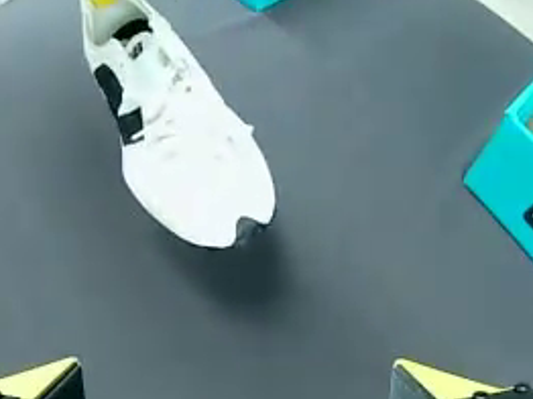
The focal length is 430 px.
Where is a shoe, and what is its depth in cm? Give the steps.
Position in the image: (196, 169)
Opposite edges: (122, 151), (210, 82)
Size in pixels = sqrt((210 - 122)**2 + (151 - 82)**2) = 112 px
True size ~ 9.7 cm
Distance = focal length * true size / size in pixels = 430 * 9.7 / 112 = 37.2 cm
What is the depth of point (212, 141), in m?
0.346
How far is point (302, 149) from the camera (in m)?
0.511
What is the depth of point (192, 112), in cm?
35.1
